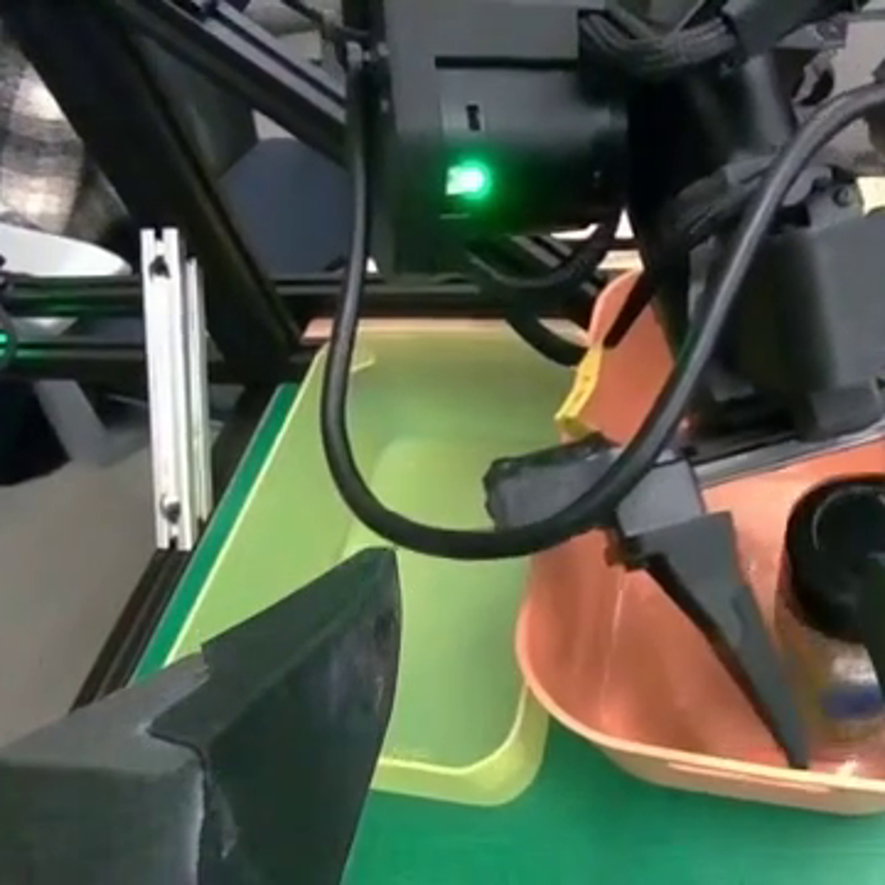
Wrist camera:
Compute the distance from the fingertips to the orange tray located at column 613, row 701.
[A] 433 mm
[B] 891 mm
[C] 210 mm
C
